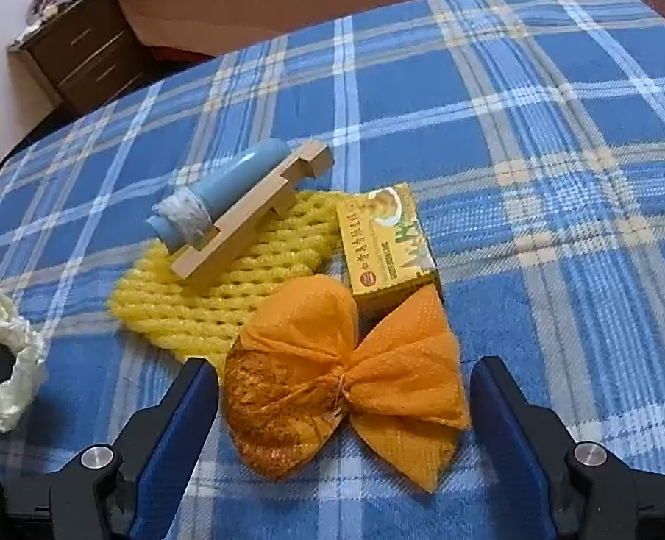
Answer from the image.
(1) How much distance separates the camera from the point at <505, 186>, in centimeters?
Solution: The camera is 16.0 cm from the point at <505, 186>.
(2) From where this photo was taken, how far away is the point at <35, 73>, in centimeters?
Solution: Maybe 141.4 cm.
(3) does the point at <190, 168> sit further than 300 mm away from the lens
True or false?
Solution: False
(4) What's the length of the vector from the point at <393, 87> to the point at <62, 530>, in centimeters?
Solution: ~22.7 cm
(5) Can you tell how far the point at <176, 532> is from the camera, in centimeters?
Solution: Looks like 12.2 cm.
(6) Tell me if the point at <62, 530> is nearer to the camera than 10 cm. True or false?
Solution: True
